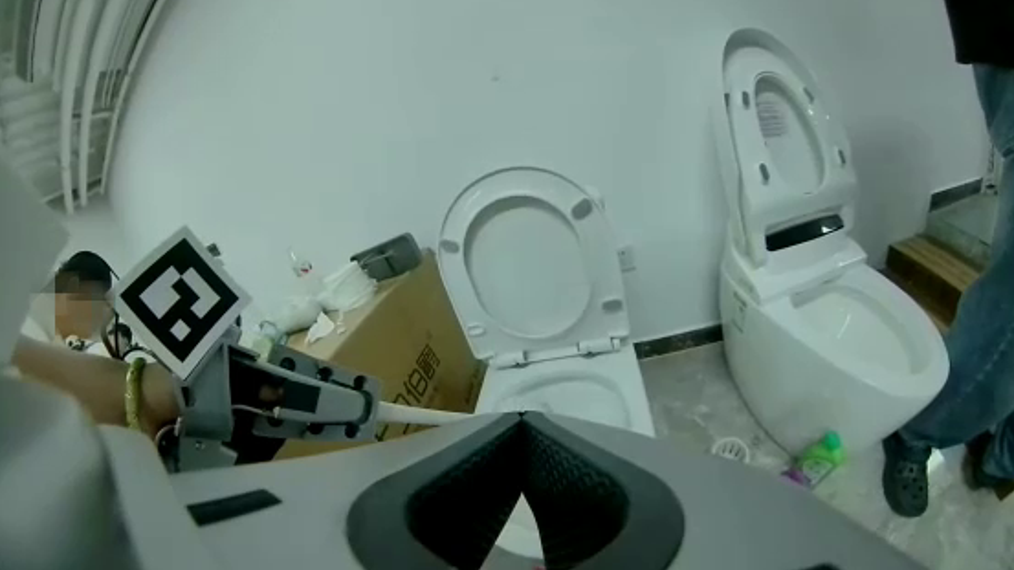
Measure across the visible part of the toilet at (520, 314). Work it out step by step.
True span ≈ 34.7 cm
Endpoints: (463, 326), (623, 293)
Span in pixels = √((623 − 463)² + (326 − 293)²) = 163 px
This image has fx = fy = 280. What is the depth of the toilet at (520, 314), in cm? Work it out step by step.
Distance from the camera = focal length × true span / span in pixels = 280 × 34.7 / 163 = 59.6 cm
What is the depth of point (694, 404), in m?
0.773
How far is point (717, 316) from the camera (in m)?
0.868
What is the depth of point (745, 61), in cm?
45.1
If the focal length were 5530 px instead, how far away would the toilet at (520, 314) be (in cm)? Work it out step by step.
Distance from the camera = focal length × true span / span in pixels = 5530 × 34.7 / 163 = 1177.2 cm
